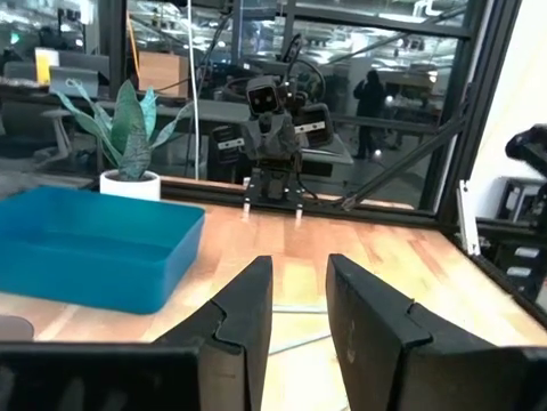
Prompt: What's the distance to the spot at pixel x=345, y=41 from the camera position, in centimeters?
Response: 326

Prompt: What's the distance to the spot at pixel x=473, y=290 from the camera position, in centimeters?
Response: 54

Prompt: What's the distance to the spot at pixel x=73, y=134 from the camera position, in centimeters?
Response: 277

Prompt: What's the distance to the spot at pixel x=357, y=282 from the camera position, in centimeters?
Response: 9

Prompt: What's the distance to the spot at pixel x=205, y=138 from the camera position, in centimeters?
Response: 110

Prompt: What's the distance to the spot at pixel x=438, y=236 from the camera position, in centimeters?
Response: 75

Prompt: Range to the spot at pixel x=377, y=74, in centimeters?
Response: 331

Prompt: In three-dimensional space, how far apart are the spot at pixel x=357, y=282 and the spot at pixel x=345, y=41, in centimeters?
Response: 355

